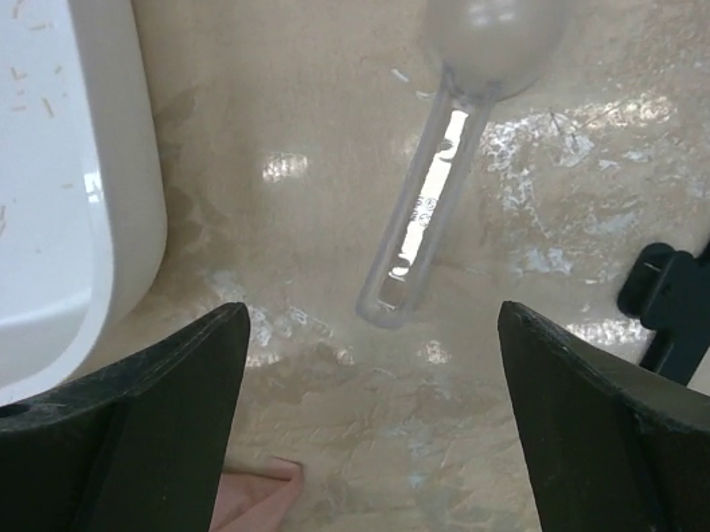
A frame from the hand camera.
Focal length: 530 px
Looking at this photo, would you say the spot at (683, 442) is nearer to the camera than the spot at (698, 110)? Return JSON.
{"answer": true}
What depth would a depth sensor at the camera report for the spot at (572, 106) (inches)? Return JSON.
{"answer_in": 9.2}
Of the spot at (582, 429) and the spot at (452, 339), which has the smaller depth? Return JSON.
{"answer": "spot at (582, 429)"}
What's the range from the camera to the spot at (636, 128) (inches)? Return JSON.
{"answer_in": 9.0}
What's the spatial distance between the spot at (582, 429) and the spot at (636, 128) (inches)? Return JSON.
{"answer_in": 7.4}
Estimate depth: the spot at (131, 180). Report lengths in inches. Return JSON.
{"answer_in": 8.7}
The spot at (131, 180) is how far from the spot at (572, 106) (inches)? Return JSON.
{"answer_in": 7.7}
